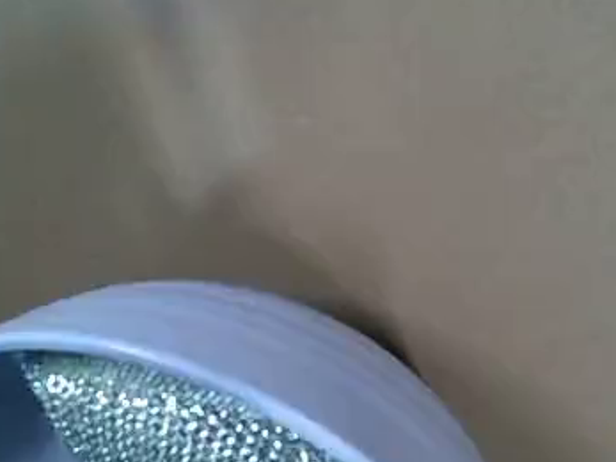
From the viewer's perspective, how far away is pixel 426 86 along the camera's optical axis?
0.400 feet

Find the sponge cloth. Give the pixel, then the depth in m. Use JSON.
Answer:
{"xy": [201, 457], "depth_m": 0.113}

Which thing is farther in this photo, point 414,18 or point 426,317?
point 426,317

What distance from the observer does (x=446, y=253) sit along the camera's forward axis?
13.3 cm

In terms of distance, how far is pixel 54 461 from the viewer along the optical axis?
0.160 metres

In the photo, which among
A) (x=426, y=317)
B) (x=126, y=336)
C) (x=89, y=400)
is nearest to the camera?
(x=126, y=336)

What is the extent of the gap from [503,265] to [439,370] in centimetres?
2.9

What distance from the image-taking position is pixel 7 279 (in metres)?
0.184

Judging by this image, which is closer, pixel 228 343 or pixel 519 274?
pixel 228 343

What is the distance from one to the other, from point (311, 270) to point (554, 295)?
0.161ft

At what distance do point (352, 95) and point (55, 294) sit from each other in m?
0.100

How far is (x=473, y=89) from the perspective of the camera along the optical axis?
0.392 ft

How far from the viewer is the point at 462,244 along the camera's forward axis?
0.131 metres

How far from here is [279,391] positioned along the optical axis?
9.2 centimetres

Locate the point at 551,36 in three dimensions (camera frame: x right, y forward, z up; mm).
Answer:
(38, 112, 30)

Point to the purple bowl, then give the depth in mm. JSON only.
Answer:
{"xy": [345, 368], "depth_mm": 104}

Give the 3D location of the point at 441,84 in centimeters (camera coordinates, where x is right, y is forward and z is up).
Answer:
(2.3, 12.1, 2.5)

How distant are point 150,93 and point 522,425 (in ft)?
0.343

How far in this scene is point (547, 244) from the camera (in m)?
0.125
